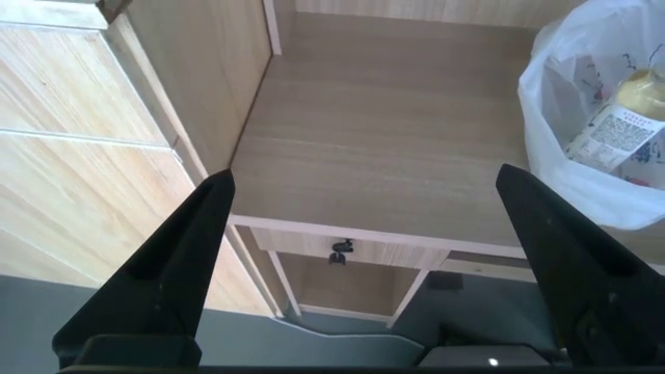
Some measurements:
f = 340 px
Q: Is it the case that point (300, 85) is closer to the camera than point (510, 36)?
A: Yes.
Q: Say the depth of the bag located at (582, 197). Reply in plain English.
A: Approximately 0.385 m.
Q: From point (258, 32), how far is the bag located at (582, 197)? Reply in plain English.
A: Best guess: 0.477 m.
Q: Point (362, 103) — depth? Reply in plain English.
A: Depth: 0.528 m.
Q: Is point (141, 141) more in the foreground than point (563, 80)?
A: Yes.
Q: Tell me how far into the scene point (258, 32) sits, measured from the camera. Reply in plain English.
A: That's 0.511 m.
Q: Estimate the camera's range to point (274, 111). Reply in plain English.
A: The camera is 0.515 m from point (274, 111).
